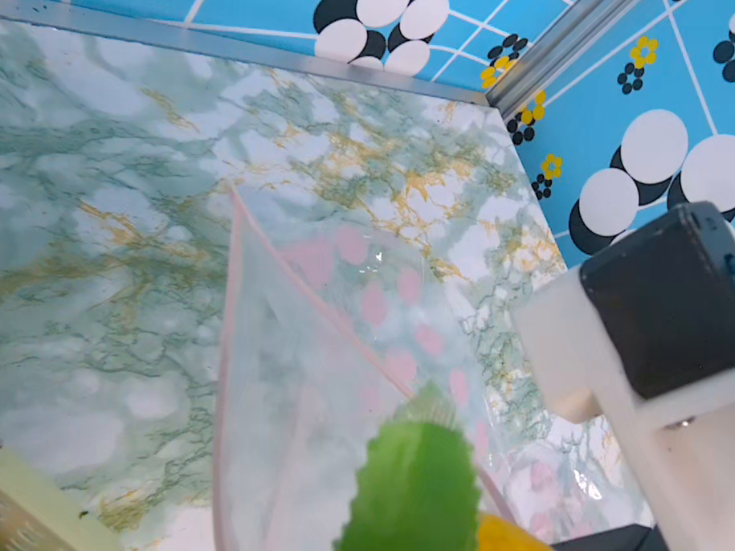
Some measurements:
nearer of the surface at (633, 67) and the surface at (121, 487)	the surface at (121, 487)
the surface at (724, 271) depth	9.5 cm
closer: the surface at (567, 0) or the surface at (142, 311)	the surface at (142, 311)
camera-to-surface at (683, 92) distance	60.2 cm
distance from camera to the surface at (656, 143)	62.7 cm
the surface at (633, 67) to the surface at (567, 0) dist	10.8 cm
